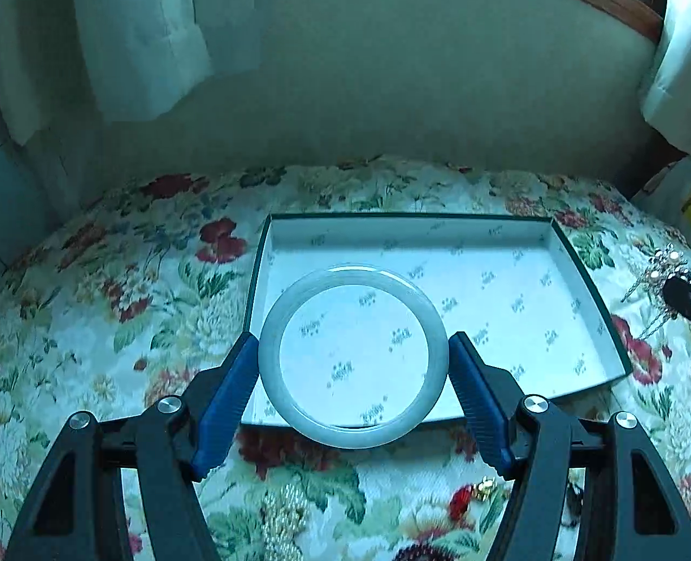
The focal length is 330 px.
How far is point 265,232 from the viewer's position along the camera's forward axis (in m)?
0.317

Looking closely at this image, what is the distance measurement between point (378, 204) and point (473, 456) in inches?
11.76

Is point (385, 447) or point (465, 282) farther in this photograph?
point (465, 282)

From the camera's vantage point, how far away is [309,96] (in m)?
0.446

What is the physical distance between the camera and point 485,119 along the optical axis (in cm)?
49.3

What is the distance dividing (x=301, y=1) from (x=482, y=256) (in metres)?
0.415

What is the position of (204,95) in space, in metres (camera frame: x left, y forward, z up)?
(0.217, 0.417, 0.276)

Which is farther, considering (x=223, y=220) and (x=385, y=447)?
(x=223, y=220)

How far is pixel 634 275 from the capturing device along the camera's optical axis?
0.326m

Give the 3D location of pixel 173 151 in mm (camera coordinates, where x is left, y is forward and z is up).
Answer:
(282, 461, 204)

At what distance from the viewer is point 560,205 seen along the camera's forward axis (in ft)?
1.471

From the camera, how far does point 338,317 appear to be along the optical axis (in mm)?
291

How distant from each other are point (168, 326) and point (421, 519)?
26.3 cm

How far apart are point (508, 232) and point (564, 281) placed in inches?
3.49

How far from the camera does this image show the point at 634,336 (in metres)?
0.267

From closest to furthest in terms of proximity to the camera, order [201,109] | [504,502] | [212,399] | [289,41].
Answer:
[212,399]
[504,502]
[289,41]
[201,109]

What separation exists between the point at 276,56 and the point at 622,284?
0.569m

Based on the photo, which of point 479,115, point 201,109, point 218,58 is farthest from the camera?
point 479,115

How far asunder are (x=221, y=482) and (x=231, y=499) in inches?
0.57

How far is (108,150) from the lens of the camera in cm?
45.1

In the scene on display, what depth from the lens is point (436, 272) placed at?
1.070 ft

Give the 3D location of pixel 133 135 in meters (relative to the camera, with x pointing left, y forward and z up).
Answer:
(0.359, 0.438, 0.234)

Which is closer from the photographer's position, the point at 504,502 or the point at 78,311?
the point at 504,502
